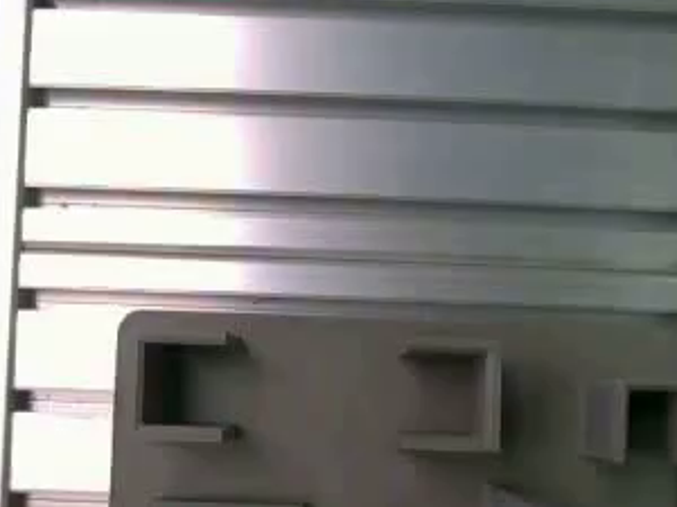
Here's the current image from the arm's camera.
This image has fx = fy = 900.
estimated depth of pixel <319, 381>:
13.4 inches.
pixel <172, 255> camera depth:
14.0 inches.
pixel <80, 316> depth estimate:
13.8 inches.
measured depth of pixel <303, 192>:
14.1 inches.
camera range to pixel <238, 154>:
14.2 inches.
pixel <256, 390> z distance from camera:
13.4 inches.
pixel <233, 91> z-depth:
14.3 inches.
